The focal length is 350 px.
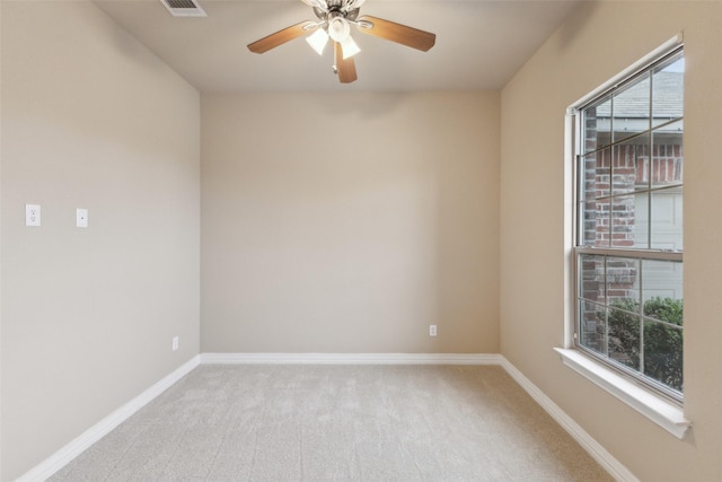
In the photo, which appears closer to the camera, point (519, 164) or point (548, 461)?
point (548, 461)

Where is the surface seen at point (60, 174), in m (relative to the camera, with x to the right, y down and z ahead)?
(-1.66, -0.37, 1.94)

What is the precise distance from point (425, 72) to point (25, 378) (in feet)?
11.0

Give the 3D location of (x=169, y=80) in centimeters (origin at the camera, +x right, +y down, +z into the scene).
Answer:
(-161, -135, 296)

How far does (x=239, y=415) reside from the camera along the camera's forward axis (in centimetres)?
245

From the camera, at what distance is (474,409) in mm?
2543

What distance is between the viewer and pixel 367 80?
3.19m

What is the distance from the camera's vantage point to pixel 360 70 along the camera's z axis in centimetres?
299

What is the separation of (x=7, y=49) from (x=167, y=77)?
1.34 metres

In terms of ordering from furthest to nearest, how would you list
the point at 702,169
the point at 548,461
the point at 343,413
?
the point at 343,413, the point at 548,461, the point at 702,169

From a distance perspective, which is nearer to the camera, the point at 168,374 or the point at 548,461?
the point at 548,461

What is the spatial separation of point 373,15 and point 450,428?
2.70 meters

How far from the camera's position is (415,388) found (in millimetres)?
2891

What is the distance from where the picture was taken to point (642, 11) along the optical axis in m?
1.66

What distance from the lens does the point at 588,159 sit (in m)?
2.25

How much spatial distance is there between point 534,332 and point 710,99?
6.25 feet

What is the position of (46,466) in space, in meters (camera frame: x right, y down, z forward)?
(-1.65, 1.18, 1.84)

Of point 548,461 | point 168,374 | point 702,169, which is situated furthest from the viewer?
point 168,374

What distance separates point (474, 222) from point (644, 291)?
1.78 meters

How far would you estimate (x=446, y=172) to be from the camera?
3.46 m

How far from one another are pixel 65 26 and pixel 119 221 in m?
1.16

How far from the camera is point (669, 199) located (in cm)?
163

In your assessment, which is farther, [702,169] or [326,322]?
[326,322]
